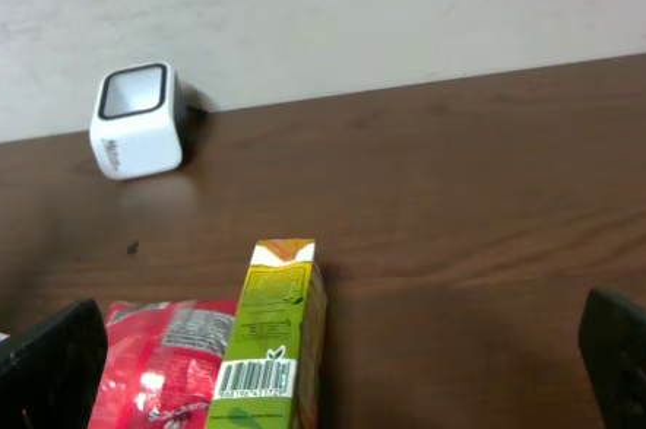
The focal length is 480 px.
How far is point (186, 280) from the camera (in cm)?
36.2
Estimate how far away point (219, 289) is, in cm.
34.8
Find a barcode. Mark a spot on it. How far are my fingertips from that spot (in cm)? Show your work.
Where the fingertips would meet: pixel (332, 338), depth ≈ 9.5 cm
Barcode: pixel (255, 378), depth ≈ 21.5 cm
Ahead = object depth - fingertip depth = 21.5 - 9.5 = 12.0 cm
Right of the fingertips ≈ -3.5 cm
Down from the fingertips ≈ 6.3 cm
Distance = √(ahead² + right² + down²) = √(12.0² + (-3.5)² + 6.3²) = 14.0 cm
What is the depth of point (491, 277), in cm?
31.7
